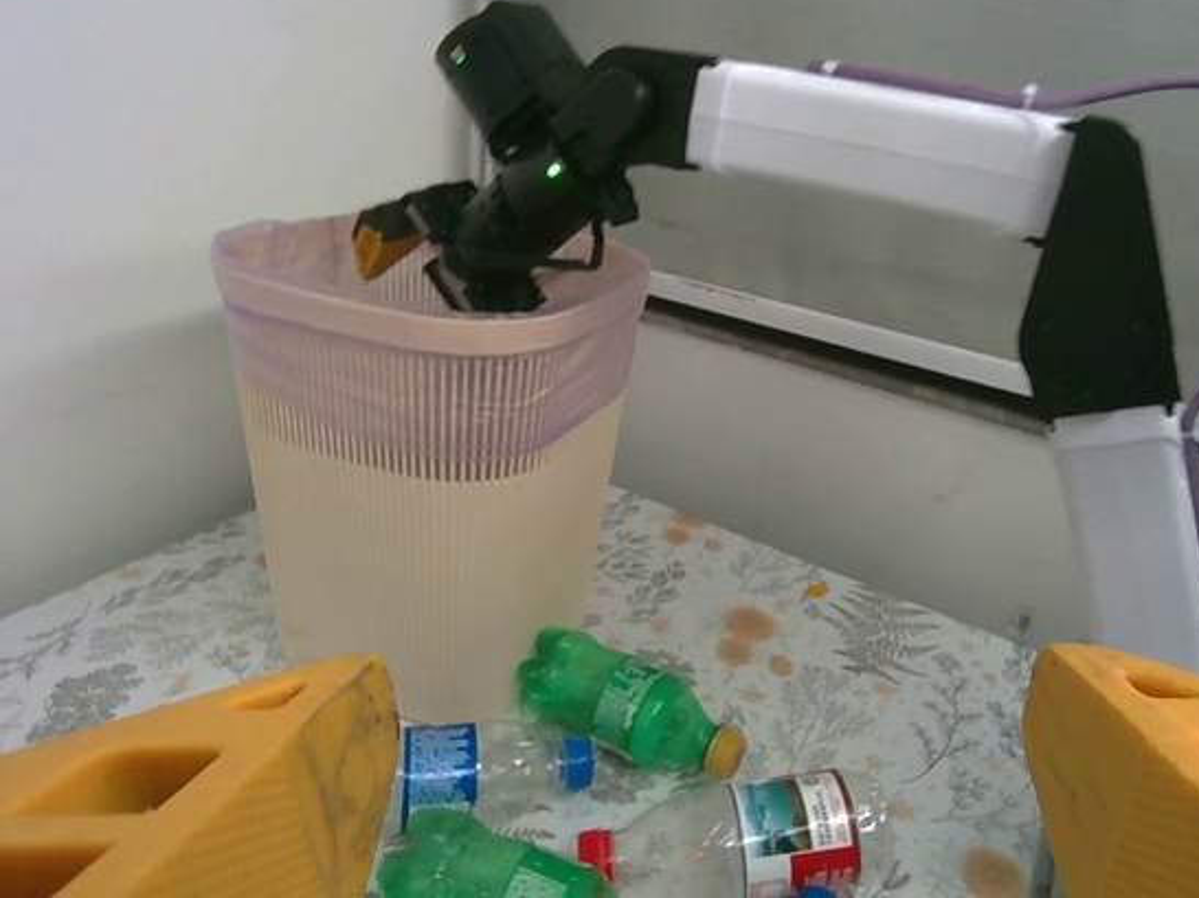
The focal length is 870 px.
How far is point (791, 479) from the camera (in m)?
0.976
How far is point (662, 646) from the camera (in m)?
0.692
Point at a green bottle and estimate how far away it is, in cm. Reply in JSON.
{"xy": [587, 688], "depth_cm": 57.3}
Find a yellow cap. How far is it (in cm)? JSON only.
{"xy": [725, 756], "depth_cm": 54.7}
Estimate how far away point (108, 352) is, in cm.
69.7
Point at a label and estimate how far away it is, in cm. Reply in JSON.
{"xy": [798, 826], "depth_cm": 47.0}
